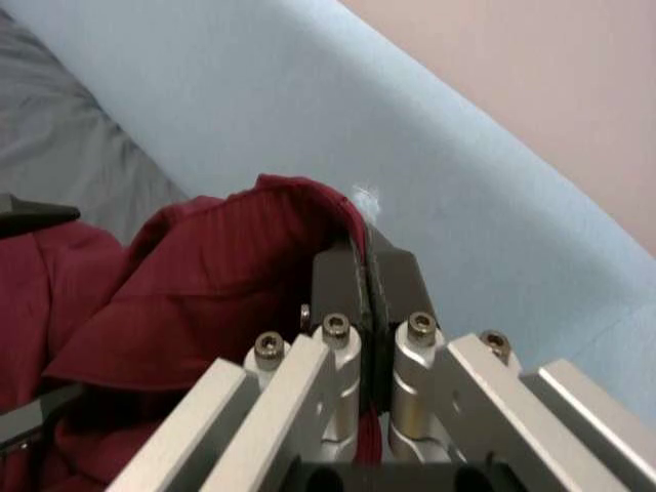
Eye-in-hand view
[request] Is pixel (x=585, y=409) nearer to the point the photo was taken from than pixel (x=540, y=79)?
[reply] yes
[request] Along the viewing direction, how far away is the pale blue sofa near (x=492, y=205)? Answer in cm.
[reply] about 47.8 cm
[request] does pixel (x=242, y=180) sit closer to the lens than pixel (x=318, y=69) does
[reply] no
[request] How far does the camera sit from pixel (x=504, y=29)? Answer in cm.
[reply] about 52.2 cm
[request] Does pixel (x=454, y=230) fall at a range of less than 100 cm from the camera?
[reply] yes
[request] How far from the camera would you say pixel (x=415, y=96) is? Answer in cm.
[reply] about 50.8 cm
